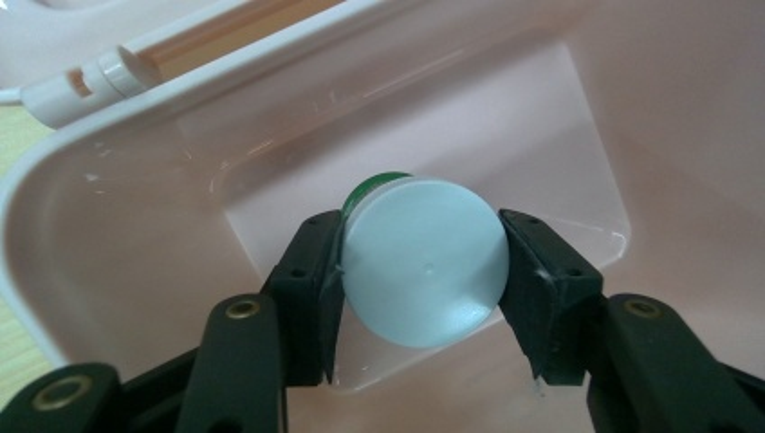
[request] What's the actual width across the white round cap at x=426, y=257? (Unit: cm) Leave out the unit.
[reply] 3.9
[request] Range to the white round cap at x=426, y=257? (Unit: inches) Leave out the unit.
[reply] 3.5
